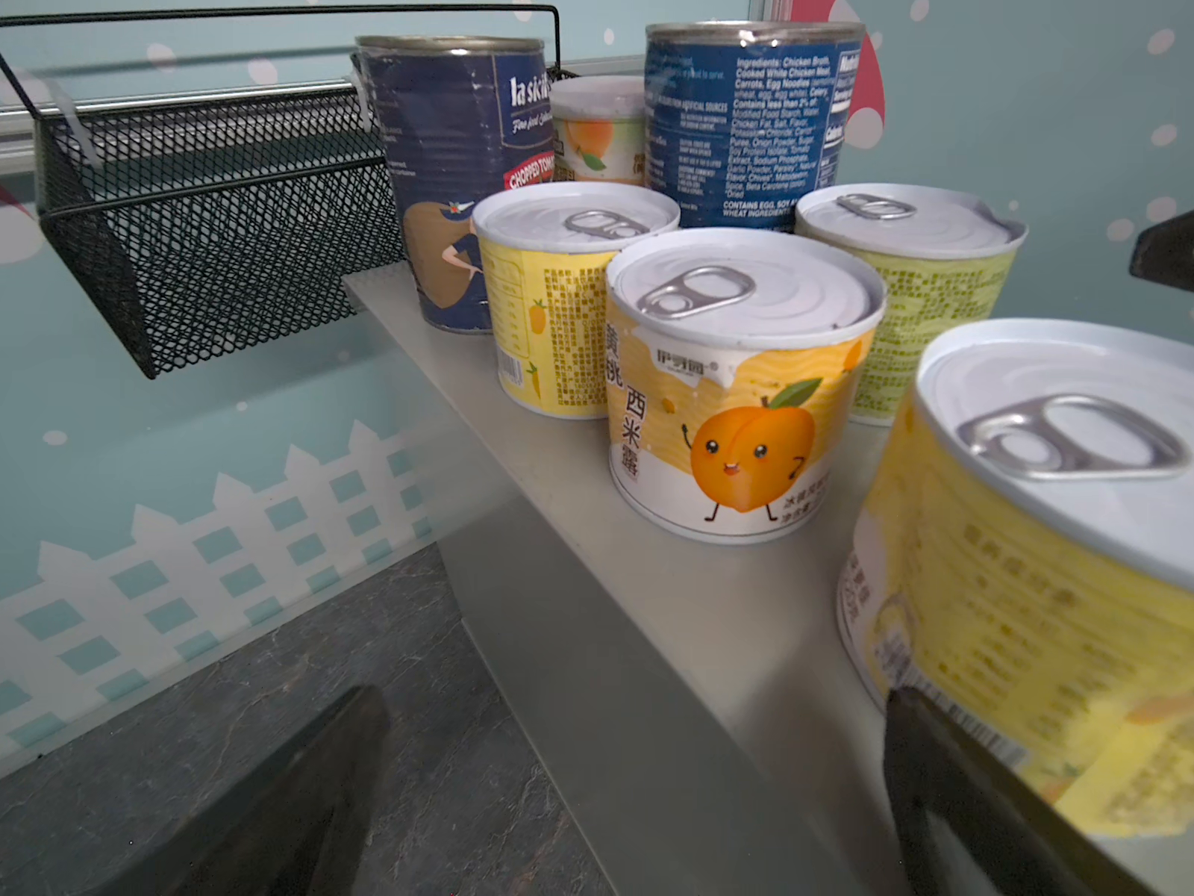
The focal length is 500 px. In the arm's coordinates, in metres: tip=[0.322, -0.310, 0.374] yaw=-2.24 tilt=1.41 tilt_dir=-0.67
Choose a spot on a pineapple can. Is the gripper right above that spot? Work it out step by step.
Pineapple can: at (1091, 573)
Going straight down, the gripper lands at: (627, 760)
Error right in the picture: about 0.064 m
Error up in the picture: about -0.003 m
Picture right, in the arm's axes = (cos(yaw), sin(yaw)) = (cos(-2.24), sin(-2.24)) = (-0.620, -0.784)
Picture up, in the arm's axes = (-sin(yaw), cos(yaw)) = (0.784, -0.620)
Move = error right * picture right + error up * picture up = 0.064 * (-0.620, -0.784) + (-0.003) * (0.784, -0.620) = (-0.042, -0.048) m
New position = tip + move = (0.322, -0.310) + (-0.042, -0.048) = (0.280, -0.358) m
Distance to move = sqrt((-0.042)^2 + (-0.048)^2) = 0.064 m
Lined up (within 0.02 m)? 0.064 >= 0.02, so no
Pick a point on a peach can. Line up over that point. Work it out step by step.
Peach can: at (742, 315)
Going straight down, the gripper lands at: (627, 760)
Error right in the picture: about 0.031 m
Error up in the picture: about 0.070 m
Picture right, in the arm's axes = (cos(yaw), sin(yaw)) = (cos(-2.24), sin(-2.24)) = (-0.620, -0.784)
Picture up, in the arm's axes = (-sin(yaw), cos(yaw)) = (0.784, -0.620)
Move = error right * picture right + error up * picture up = 0.031 * (-0.620, -0.784) + 0.070 * (0.784, -0.620) = (0.036, -0.068) m
New position = tip + move = (0.322, -0.310) + (0.036, -0.068) = (0.358, -0.378) m
Distance to move = sqrt(0.036^2 + (-0.068)^2) = 0.077 m
Lined up before moving (within 0.02 m)? 0.077 >= 0.02, so no
